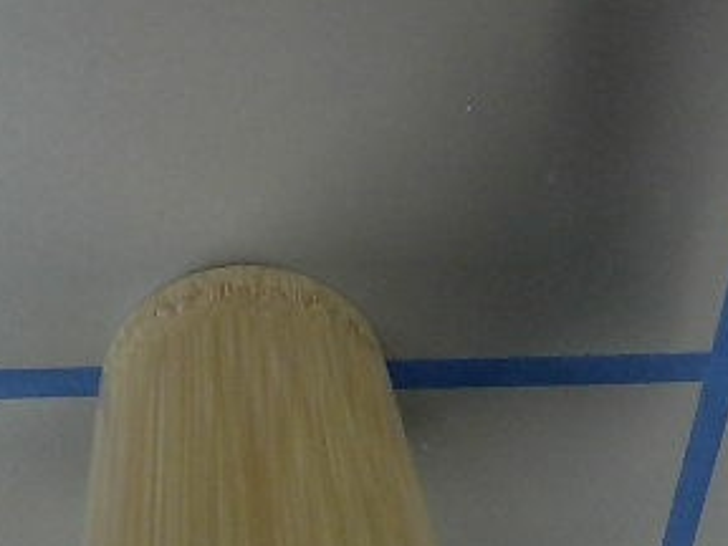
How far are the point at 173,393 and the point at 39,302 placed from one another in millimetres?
63

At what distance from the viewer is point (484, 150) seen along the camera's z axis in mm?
303

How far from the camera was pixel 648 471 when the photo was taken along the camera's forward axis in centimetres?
36.2

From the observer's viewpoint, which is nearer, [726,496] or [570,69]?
[570,69]

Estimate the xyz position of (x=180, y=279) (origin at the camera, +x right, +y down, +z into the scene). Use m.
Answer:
(-0.048, 0.002, 0.308)

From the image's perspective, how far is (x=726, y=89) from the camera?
0.997 ft

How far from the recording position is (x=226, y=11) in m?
0.276

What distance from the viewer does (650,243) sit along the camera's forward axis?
12.71 inches

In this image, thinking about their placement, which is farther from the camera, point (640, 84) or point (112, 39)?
point (640, 84)

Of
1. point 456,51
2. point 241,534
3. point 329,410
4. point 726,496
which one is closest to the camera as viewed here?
point 241,534

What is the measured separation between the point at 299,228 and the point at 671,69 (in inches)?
3.89

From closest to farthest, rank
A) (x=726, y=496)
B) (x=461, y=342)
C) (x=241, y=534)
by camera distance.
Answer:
(x=241, y=534)
(x=461, y=342)
(x=726, y=496)

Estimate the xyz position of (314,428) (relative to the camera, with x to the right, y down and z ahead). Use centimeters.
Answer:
(-1.1, 3.4, 25.3)

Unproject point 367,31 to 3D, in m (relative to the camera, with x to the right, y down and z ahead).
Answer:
(0.001, -0.057, 0.283)

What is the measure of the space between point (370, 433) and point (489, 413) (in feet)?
0.279

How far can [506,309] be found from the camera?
1.073 feet

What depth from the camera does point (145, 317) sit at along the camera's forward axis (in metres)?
0.305

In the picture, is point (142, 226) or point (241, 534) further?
point (142, 226)

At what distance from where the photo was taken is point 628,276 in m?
0.327

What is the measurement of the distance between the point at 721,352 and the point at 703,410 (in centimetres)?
2.0

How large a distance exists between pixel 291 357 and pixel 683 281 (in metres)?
0.117

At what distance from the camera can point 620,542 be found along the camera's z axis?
0.375 metres

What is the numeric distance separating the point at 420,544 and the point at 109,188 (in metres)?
0.119
